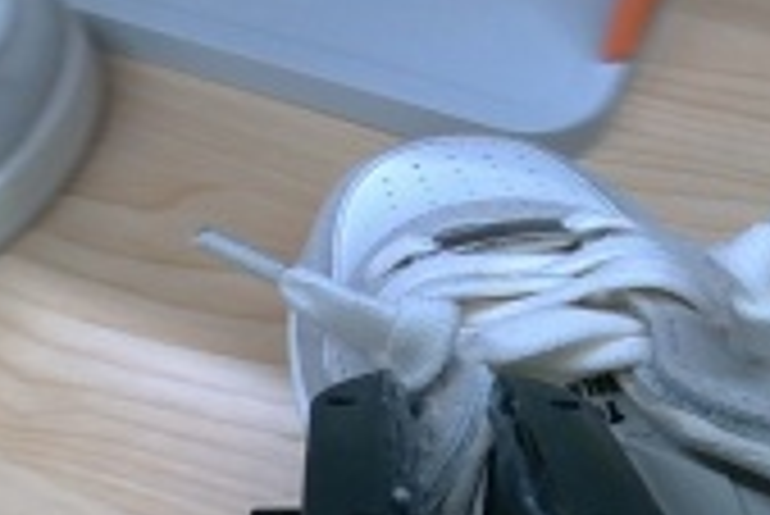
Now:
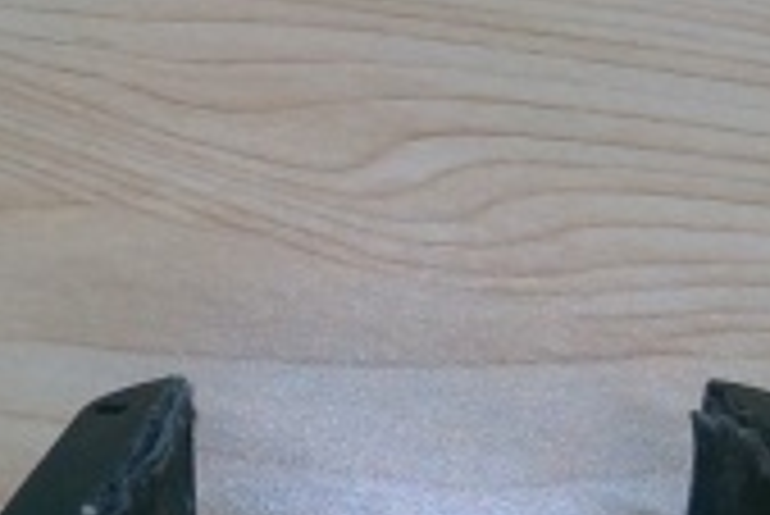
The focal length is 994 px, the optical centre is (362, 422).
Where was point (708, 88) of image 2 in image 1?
out of view
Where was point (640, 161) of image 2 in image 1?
out of view
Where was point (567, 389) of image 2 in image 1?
out of view
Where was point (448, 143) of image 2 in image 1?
out of view
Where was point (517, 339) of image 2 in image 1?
out of view
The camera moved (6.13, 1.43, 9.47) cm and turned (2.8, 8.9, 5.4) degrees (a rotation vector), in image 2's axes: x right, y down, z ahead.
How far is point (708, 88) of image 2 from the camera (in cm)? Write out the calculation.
Match in image 1: out of view, so can't triangulate
Depth by eye ≈ 14.5 cm
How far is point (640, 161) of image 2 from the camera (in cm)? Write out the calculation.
Match in image 1: out of view, so can't triangulate
Depth by eye ≈ 13.8 cm
